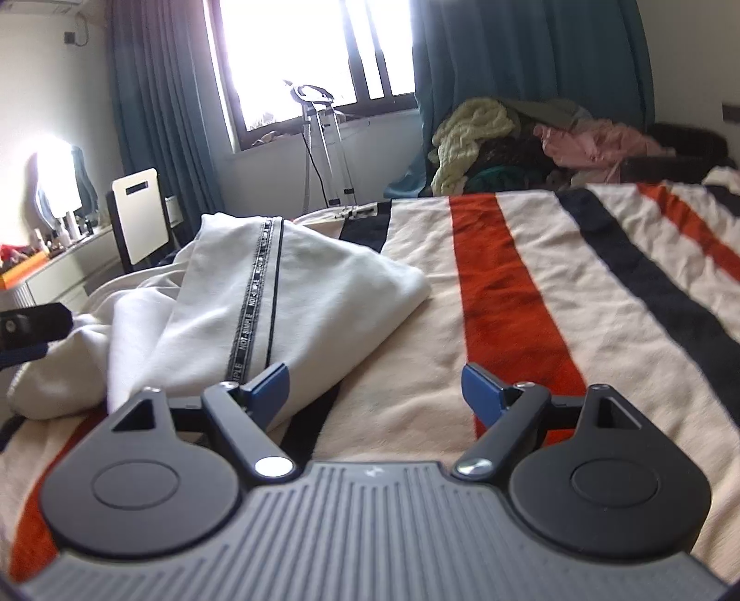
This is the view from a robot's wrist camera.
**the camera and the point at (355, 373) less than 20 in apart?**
yes

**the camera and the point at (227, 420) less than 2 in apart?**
no

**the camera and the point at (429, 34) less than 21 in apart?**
no

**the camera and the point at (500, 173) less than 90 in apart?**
yes

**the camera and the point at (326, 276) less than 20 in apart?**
yes

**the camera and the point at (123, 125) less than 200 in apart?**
yes

